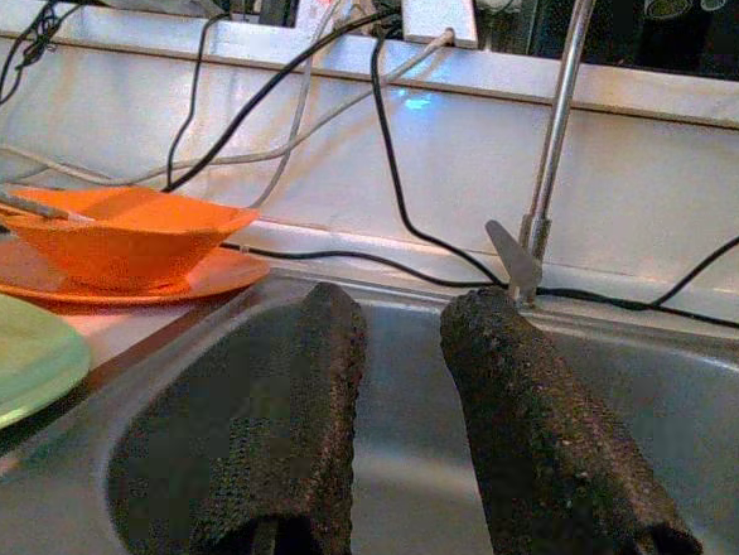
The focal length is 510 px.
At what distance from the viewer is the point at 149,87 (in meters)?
0.53

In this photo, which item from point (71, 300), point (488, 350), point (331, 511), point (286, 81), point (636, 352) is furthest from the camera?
point (286, 81)

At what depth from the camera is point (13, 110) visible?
0.56 meters

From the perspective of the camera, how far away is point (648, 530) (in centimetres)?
5.4

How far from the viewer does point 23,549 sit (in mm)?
145

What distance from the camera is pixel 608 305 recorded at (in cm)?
51.3

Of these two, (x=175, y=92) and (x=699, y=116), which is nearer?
(x=699, y=116)

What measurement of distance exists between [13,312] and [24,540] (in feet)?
0.58

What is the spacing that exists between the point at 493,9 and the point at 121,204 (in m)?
0.51

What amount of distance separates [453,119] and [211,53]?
0.833ft

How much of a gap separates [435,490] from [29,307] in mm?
354

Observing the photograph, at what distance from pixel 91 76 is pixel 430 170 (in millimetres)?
379

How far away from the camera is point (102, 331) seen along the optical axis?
0.31 metres

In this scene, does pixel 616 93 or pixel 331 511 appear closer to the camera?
pixel 331 511

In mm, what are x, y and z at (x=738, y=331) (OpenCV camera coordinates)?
(366, 53, 496)

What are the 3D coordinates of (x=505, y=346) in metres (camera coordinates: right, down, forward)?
(0.021, 0.011, 0.078)

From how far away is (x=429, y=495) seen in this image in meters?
0.45

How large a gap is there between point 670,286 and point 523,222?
0.584 ft

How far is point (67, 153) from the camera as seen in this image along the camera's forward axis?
56.0 centimetres

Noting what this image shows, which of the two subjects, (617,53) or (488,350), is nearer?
(488,350)

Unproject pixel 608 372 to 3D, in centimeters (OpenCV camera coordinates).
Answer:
(21.2, 8.4, 44.5)

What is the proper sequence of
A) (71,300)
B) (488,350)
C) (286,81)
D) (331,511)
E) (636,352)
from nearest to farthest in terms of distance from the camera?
(331,511), (488,350), (71,300), (636,352), (286,81)

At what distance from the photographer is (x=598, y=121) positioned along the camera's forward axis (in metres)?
0.49
